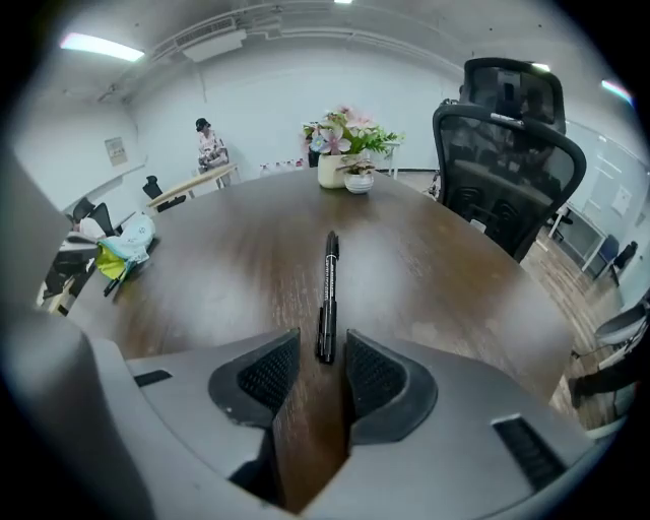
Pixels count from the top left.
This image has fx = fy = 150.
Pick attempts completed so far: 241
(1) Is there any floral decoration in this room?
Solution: Yes, there are flowers in a pale pot on the table.
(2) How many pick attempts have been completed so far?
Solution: 241 pick attempts
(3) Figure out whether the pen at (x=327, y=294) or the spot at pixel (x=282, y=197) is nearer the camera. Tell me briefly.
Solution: The pen at (x=327, y=294) is the nearer one.
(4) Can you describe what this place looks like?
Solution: It is a white-walled room with a dark brown wooden table in front of the gripper, holding a black pen and potted flowers. A black mesh-backed chair stands at the right, and a person in a dark cap is in the background near a light-coloured table. Bright lights shine from the ceiling.
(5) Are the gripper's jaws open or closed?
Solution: The gripper's jaws are open, with a gap between them.
